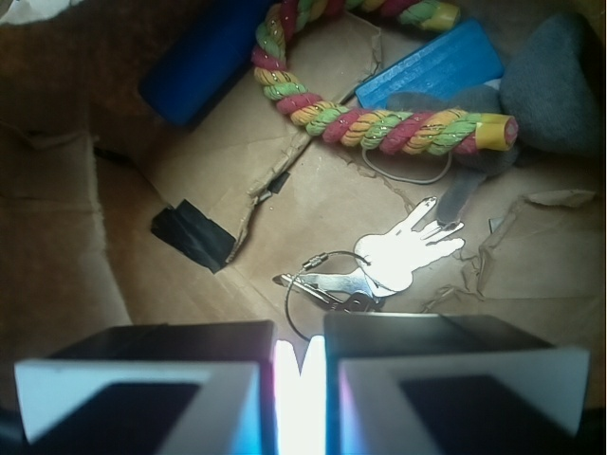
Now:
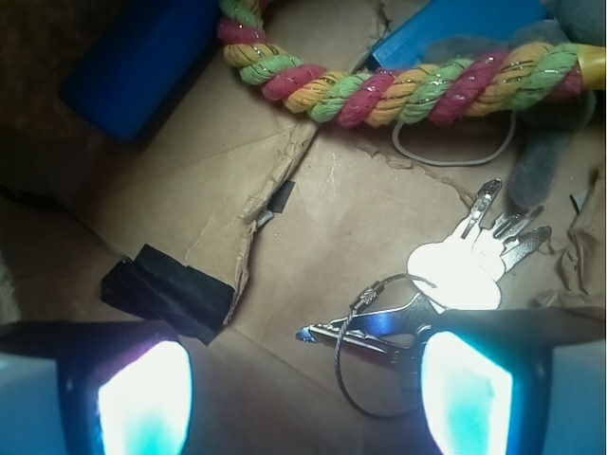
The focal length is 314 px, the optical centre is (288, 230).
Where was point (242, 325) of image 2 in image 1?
[239, 265]
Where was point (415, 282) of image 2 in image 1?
[357, 259]
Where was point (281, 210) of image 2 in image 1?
[277, 192]
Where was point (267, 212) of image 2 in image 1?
[267, 192]
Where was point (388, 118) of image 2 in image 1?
[353, 143]
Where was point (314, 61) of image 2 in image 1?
[317, 86]
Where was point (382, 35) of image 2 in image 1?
[373, 72]
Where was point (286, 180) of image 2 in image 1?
[284, 171]
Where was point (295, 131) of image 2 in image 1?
[295, 137]
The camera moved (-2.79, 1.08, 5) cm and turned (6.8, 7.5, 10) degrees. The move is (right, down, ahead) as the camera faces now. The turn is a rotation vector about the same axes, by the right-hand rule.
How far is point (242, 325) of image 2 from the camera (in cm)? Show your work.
Match in image 1: (239, 265)
Lens distortion: small
Corrected for the turn = (239, 265) rotated by (-6.8, -7.5, -10) degrees = (205, 317)
Shift in x = 205 − 242 = -37 px
Pixels from centre = 205 − 288 = -83 px
Depth = (focal length × move right − pixels from centre × move ahead) ÷ shift = (314 × (-2.79) − (-83) × 5) ÷ (-37) = (-876.06 − (-415)) ÷ (-37) = -461.06 ÷ (-37) = 12.5 cm
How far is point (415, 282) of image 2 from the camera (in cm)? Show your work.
Match in image 1: (357, 259)
Lens distortion: small
Corrected for the turn = (357, 259) rotated by (-6.8, -7.5, -10) degrees = (323, 287)
Shift in x = 323 − 415 = -92 px
Pixels from centre = 323 − 288 = 35 px
Depth = (focal length × move right − pixels from centre × move ahead) ÷ shift = (314 × (-2.79) − 35 × 5) ÷ (-92) = (-876.06 − 175) ÷ (-92) = -1051.06 ÷ (-92) = 11.4 cm
